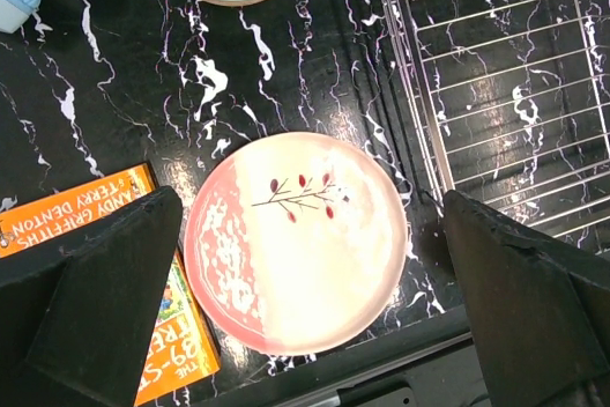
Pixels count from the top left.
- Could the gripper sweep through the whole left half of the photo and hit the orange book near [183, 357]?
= yes
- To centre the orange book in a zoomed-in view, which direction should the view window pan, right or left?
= left
